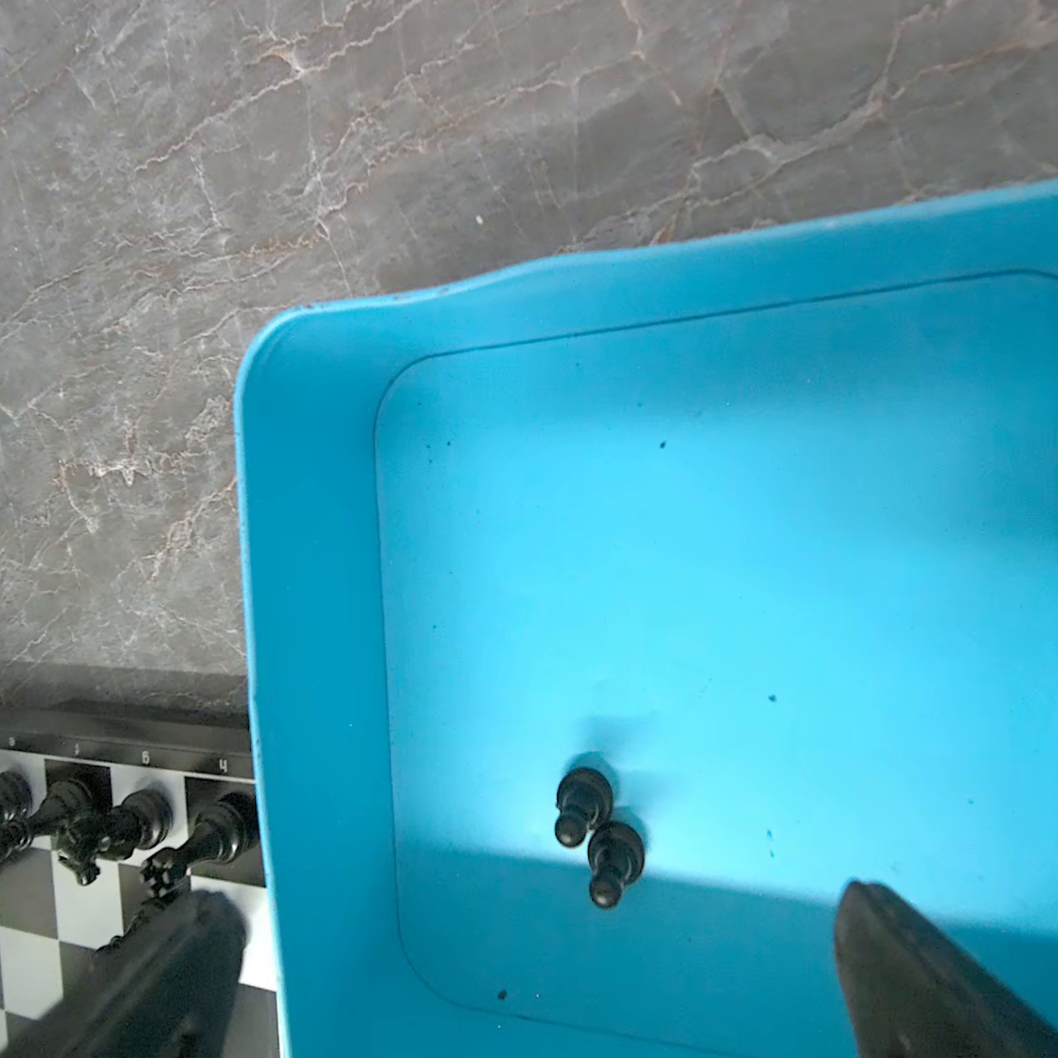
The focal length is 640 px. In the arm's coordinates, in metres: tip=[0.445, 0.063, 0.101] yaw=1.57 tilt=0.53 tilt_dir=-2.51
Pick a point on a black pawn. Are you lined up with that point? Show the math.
Black pawn: pixel (582, 797)
Where the gripper would land: (628, 737)
Offset right in the image: about -0.010 m
Offset up in the image: about -0.013 m
Image right, in the arm's axes = (cos(yaw), sin(yaw)) = (cos(1.57), sin(1.57)) = (0.001, 1.000)
Image up, in the arm's axes = (-sin(yaw), cos(yaw)) = (-1.000, 0.001)
Move = offset right * image right + offset up * image up = -0.010 * (0.001, 1.000) + (-0.013) * (-1.000, 0.001) = (0.013, -0.010) m
Target = tip + move = (0.445, 0.063) + (0.013, -0.010) = (0.458, 0.053) m
Distance to move = sqrt(0.013^2 + (-0.010)^2) = 0.016 m
Lined up (within 0.02 m)? 0.016 < 0.02, so yes
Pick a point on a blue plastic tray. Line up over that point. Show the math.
Blue plastic tray: pixel (860, 521)
Where the gripper would land: (628, 737)
Offset right in the image: about 0.057 m
Offset up in the image: about 0.055 m
Image right, in the arm's axes = (cos(yaw), sin(yaw)) = (cos(1.57), sin(1.57)) = (0.001, 1.000)
Image up, in the arm's axes = (-sin(yaw), cos(yaw)) = (-1.000, 0.001)
Move = offset right * image right + offset up * image up = 0.057 * (0.001, 1.000) + 0.055 * (-1.000, 0.001) = (-0.055, 0.057) m
Target = tip + move = (0.445, 0.063) + (-0.055, 0.057) = (0.390, 0.120) m
Distance to move = sqrt((-0.055)^2 + 0.057^2) = 0.079 m
Already lined up (within 0.02 m)? 0.079 >= 0.02, so no
